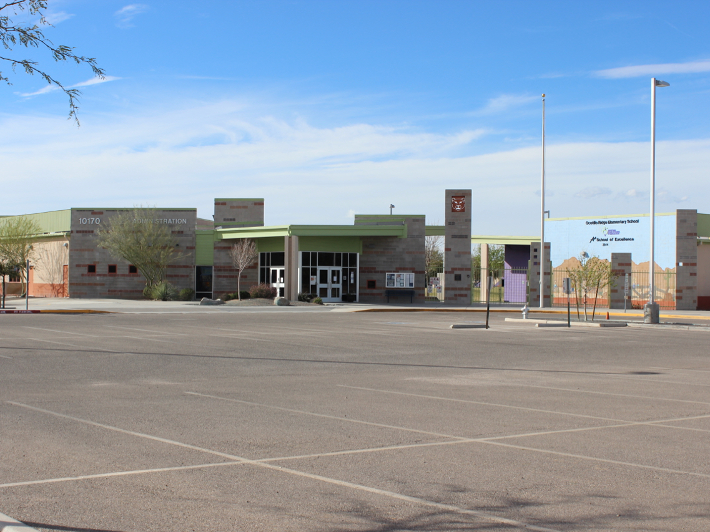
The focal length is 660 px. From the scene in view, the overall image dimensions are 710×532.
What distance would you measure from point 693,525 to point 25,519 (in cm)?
472

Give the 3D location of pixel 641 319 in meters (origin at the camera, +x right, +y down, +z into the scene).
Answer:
(13.94, 2.61, 32.44)

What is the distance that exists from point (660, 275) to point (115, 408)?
38.8 meters

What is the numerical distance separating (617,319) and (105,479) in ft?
98.6

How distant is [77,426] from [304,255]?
1349 inches

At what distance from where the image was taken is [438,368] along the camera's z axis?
13512 mm

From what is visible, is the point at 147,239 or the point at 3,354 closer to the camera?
the point at 3,354

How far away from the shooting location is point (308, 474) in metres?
5.86

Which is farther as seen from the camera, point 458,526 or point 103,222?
point 103,222

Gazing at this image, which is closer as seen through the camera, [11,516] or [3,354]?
[11,516]

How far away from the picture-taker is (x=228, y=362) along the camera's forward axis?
13802 mm

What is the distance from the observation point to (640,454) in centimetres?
673

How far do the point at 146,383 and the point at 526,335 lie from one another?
1428 centimetres

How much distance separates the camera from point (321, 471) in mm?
5986

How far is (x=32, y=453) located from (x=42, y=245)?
48.3 m

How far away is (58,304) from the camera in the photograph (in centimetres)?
3710

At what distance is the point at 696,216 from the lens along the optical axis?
40.0 m

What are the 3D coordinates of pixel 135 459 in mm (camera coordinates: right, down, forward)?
(-2055, 1821, 6220)

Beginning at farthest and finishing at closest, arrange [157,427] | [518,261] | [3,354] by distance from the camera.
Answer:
[518,261]
[3,354]
[157,427]

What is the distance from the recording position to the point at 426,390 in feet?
35.2

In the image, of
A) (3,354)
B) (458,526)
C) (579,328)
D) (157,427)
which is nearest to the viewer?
(458,526)

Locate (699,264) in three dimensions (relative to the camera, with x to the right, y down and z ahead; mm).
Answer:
(21268, -116, 41183)

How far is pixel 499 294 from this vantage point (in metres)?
51.0
